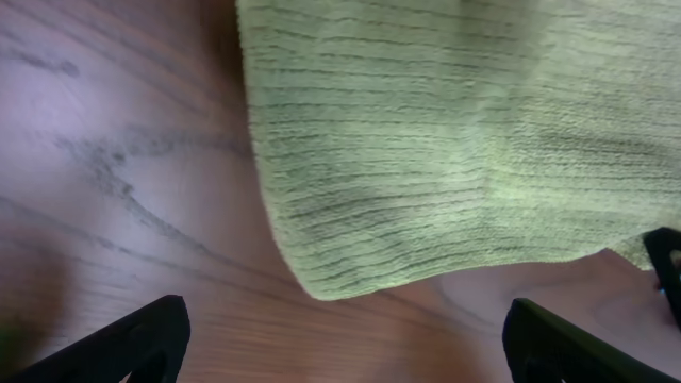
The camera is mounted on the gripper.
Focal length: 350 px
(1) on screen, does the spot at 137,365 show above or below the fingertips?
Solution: Below
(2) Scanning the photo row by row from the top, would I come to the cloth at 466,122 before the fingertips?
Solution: Yes
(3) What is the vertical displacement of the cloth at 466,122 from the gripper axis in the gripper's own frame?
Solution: 0.023 metres up
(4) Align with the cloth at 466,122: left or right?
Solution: Right
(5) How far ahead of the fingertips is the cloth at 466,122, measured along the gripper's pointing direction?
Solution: About 0.115 metres
